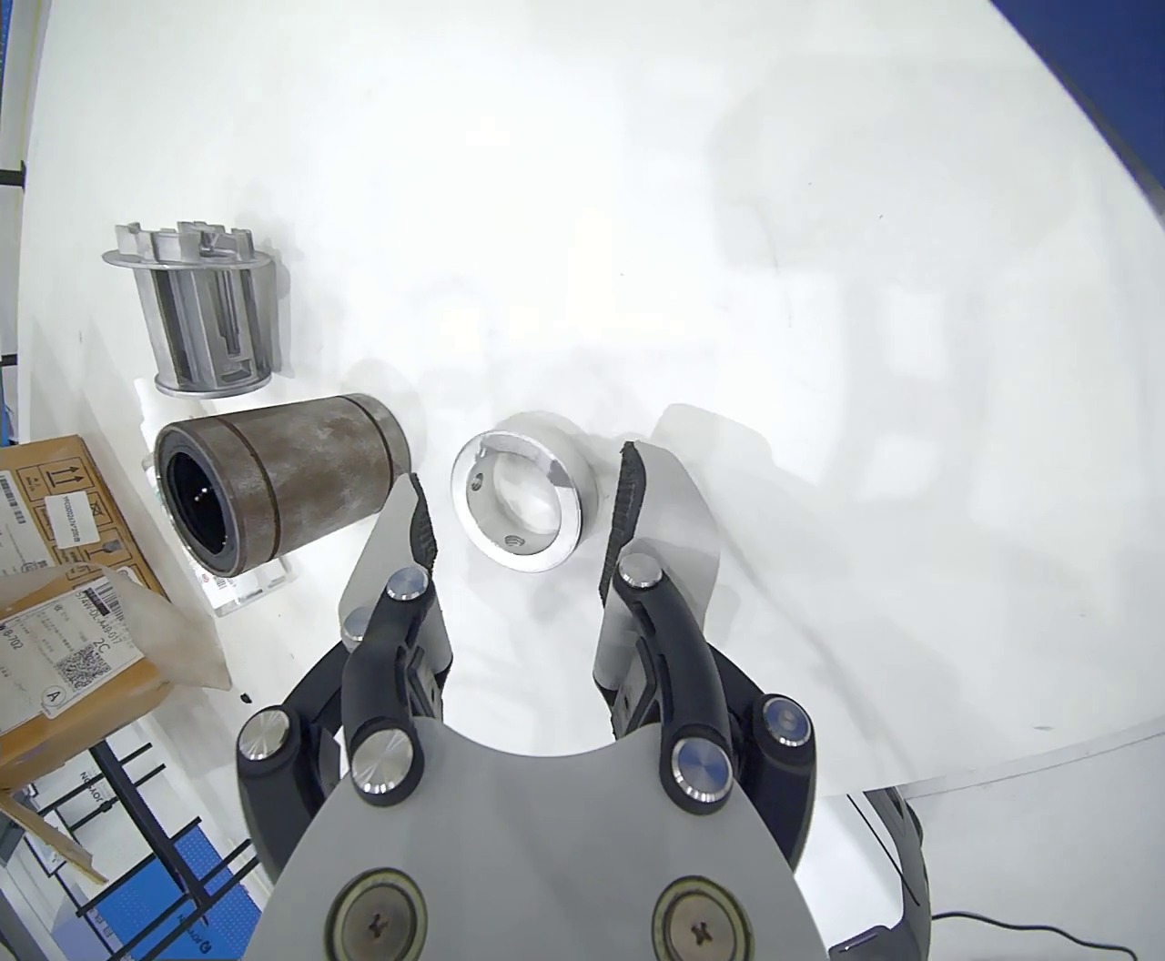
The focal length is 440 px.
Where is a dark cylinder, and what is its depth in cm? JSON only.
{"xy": [252, 485], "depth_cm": 12.7}
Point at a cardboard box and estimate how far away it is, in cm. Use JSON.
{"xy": [78, 519], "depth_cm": 34.6}
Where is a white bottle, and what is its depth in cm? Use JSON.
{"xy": [228, 595], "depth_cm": 22.4}
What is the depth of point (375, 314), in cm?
16.6
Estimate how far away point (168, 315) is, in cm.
16.2
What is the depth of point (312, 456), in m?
0.143
